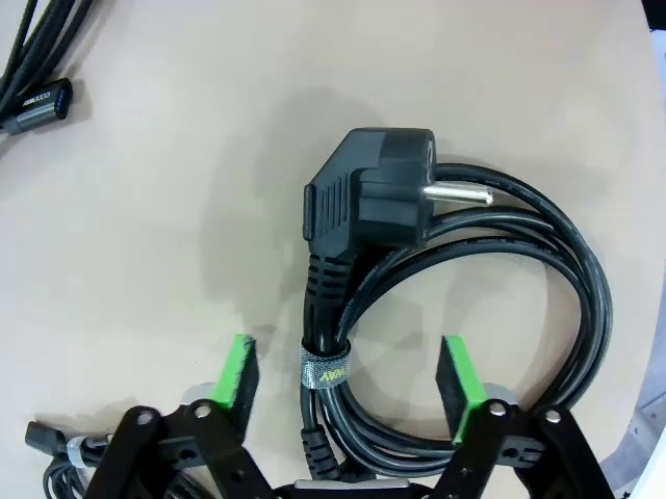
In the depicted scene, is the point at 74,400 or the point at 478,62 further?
the point at 74,400

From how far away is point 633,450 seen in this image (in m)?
0.402

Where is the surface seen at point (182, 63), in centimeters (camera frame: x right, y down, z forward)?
(-5.4, -6.9, 11.5)

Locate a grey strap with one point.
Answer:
(325, 366)

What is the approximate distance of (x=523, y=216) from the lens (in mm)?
134

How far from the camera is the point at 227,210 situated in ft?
0.440

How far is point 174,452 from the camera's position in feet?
0.285

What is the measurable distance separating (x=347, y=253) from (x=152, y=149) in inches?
3.21

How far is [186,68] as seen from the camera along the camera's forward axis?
0.115m

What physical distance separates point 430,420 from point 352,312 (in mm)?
82

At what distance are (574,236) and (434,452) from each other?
123 mm

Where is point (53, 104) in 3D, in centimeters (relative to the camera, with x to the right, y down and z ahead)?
(-10.5, -5.8, 10.5)

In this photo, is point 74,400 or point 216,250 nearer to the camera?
point 216,250

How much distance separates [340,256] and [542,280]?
0.095m

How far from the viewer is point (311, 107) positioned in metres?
0.123

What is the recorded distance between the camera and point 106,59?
111mm

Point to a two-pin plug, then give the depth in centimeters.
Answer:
[375, 203], 10.8 centimeters

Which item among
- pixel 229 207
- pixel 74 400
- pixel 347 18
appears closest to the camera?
pixel 347 18

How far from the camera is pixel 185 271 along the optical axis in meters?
0.142
